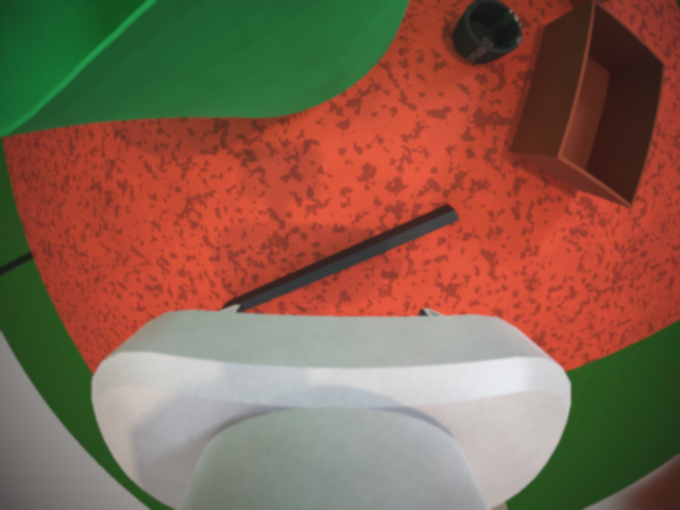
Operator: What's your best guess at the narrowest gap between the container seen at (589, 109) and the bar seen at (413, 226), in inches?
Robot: 3
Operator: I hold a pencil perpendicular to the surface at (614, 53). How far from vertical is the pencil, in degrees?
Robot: 90
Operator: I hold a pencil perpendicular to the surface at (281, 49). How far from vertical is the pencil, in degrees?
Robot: 88
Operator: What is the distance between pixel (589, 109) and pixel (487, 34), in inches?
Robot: 4
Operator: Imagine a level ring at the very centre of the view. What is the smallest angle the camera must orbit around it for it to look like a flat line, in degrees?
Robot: 68
